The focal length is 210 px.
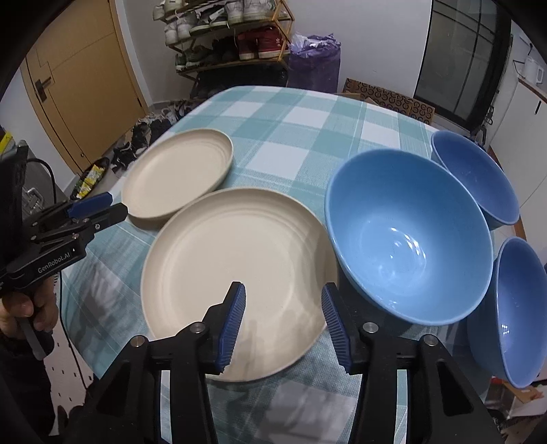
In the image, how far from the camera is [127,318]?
7.40 inches

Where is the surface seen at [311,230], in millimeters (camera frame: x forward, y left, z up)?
(207, -28, 6)

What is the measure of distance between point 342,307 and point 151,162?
387 millimetres

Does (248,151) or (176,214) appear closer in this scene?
(176,214)

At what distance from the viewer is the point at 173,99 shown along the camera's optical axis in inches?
54.78

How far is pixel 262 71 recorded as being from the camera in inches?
34.87

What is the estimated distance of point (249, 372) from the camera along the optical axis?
145 mm

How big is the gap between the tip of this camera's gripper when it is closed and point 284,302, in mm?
65

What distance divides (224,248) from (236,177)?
11.6 centimetres

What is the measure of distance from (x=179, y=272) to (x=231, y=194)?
0.11 meters

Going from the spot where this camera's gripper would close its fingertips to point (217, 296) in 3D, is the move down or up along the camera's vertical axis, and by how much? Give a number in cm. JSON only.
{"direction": "down", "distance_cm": 2.4}

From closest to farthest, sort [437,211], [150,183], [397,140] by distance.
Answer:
[437,211] → [150,183] → [397,140]

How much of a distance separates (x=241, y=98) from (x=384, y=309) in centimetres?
53.6

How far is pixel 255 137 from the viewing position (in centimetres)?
33.6

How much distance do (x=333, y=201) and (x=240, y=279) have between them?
4.63 inches

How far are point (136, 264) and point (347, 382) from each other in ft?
0.92

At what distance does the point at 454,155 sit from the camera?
0.765ft

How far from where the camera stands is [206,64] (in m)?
0.77

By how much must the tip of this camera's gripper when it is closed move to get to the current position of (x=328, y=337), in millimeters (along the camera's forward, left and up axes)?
(49, -42, -59)

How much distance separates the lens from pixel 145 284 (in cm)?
18.2

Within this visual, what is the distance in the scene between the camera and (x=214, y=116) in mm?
393

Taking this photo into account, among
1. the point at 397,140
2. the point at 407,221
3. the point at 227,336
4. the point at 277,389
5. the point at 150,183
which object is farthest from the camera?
the point at 397,140

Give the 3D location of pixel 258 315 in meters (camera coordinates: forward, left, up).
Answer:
(0.186, 0.023, -0.074)

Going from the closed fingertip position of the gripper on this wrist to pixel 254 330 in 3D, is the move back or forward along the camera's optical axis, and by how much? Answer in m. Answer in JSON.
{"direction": "forward", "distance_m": 0.050}

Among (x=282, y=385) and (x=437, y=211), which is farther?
(x=437, y=211)

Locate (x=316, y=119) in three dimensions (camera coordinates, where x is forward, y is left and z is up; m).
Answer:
(0.361, -0.064, 0.227)

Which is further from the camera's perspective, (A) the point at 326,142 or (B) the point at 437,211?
(A) the point at 326,142
